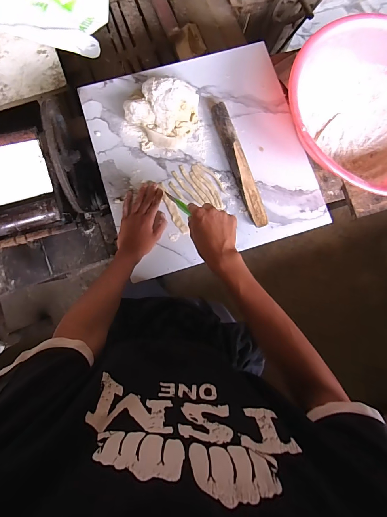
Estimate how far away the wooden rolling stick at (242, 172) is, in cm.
66.9
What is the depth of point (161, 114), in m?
0.628
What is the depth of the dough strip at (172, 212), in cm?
65.8
